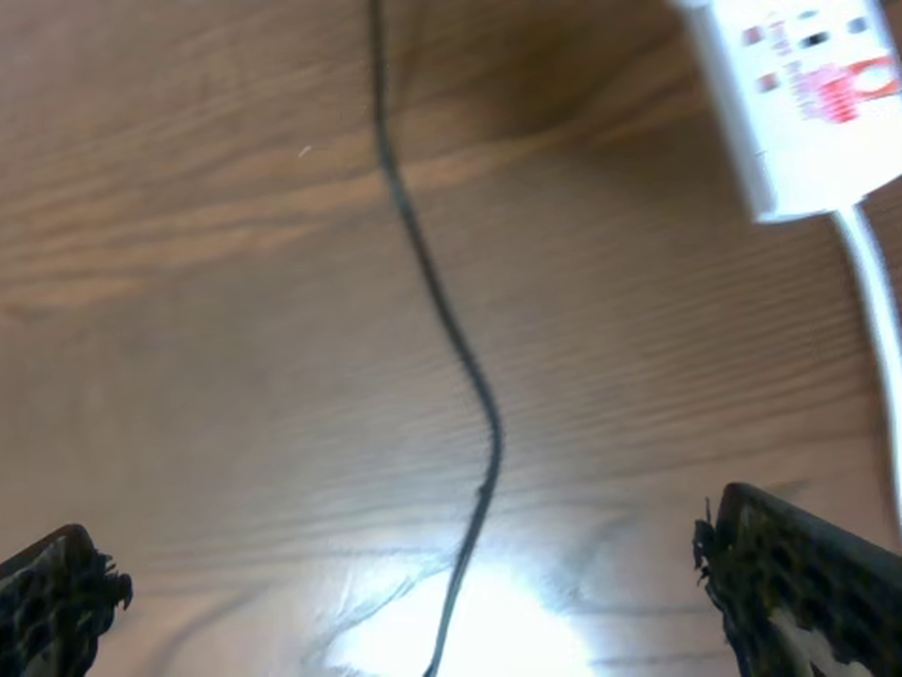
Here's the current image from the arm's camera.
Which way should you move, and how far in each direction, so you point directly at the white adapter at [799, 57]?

179 mm right and 72 mm up

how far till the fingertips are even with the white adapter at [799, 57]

217 mm

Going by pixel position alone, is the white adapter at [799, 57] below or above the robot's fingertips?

above

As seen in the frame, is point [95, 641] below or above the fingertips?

below

